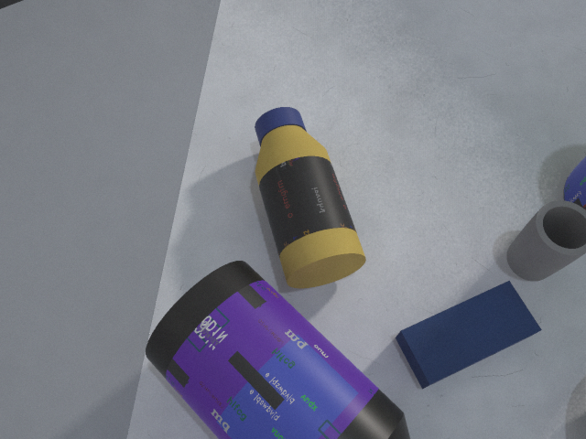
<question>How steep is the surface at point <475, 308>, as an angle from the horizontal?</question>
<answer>0°</answer>
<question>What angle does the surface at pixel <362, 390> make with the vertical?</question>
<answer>44°</answer>
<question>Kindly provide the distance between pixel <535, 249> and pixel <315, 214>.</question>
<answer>117 millimetres</answer>
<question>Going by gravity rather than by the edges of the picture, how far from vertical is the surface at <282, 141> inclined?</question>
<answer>63°</answer>
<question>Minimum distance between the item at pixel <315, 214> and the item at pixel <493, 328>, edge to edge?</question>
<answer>41 millimetres</answer>
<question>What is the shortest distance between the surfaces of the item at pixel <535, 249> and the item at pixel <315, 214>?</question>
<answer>86 millimetres</answer>
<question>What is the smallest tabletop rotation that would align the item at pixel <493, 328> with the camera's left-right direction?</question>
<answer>24°</answer>
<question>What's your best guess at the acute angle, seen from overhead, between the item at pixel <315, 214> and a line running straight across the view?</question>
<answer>74°</answer>
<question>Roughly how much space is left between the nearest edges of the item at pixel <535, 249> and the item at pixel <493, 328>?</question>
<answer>14 millimetres</answer>
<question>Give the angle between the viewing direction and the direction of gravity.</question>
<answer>25°</answer>
